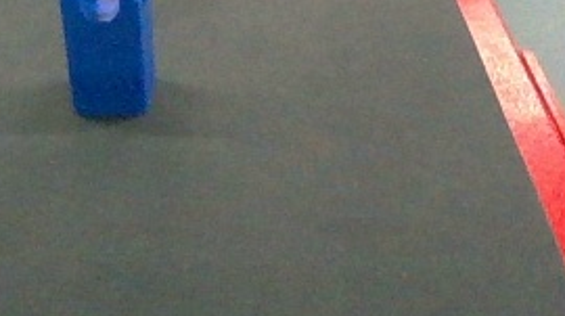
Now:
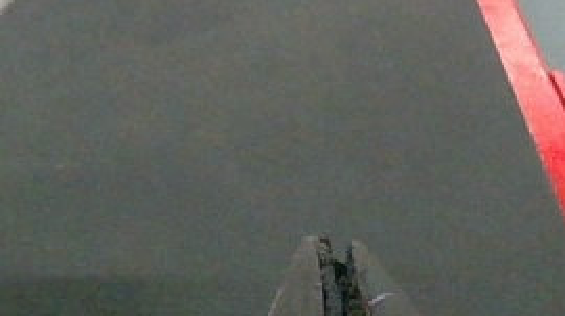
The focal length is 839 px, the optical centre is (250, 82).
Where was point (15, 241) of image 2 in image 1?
[12, 204]
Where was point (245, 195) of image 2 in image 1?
[230, 162]
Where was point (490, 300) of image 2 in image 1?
[461, 251]
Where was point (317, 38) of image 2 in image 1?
[299, 24]
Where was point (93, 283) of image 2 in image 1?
[86, 239]
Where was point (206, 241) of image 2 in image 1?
[193, 202]
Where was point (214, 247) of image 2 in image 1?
[201, 208]
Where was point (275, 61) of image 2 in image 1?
[258, 44]
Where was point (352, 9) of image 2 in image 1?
out of view
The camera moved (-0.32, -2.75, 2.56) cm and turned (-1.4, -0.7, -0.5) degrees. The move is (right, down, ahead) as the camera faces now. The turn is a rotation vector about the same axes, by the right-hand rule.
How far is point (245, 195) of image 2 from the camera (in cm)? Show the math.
Same point in image 1: (230, 162)
Lens distortion: small
With the camera's turn undone = (230, 162) rotated by (1.4, 0.7, 0.5) degrees = (240, 141)
Shift in y = 141 - 195 = -54 px
Pixels from centre = 141 - 82 = 59 px
Depth = (focal length · move down - pixels from centre · move ahead) / shift = (839 · (-2.75) - 59 · 2.56) / (-54) = (-2307.25 - 151.04) / (-54) = -2458.29 / (-54) = 45.5 cm
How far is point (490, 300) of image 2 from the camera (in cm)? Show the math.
Same point in image 1: (461, 251)
Lens distortion: small
With the camera's turn undone = (461, 251) rotated by (1.4, 0.7, 0.5) degrees = (470, 232)
Shift in y = 232 - 300 = -68 px
Pixels from centre = 232 - 82 = 150 px
Depth = (focal length · move down - pixels from centre · move ahead) / shift = (839 · (-2.75) - 150 · 2.56) / (-68) = (-2307.25 - 384) / (-68) = -2691.25 / (-68) = 39.6 cm
